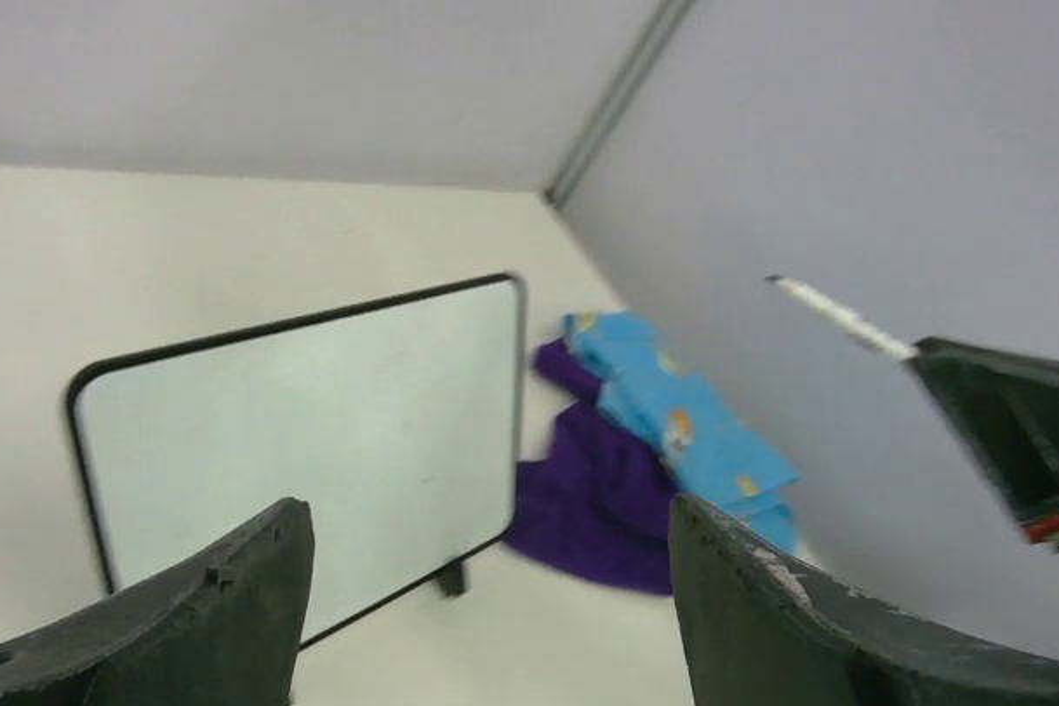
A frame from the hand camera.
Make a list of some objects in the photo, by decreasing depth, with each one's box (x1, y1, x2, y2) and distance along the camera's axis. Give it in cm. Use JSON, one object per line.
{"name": "blue patterned cloth", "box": [563, 313, 798, 551], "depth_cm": 77.9}
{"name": "purple cloth", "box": [504, 339, 676, 595], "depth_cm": 66.8}
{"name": "small whiteboard", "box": [68, 275, 525, 642], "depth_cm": 46.4}

